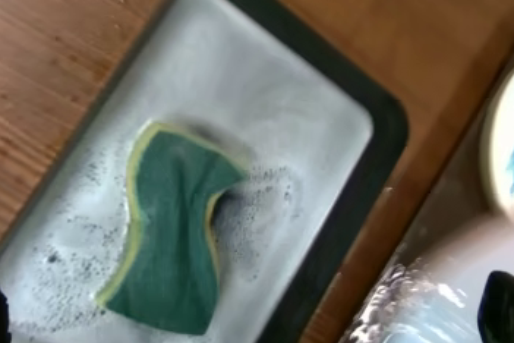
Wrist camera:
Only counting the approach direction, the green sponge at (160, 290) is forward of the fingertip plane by 5 in.
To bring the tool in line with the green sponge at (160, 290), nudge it left.
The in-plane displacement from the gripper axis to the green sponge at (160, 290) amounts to 2 in left and 5 in down.
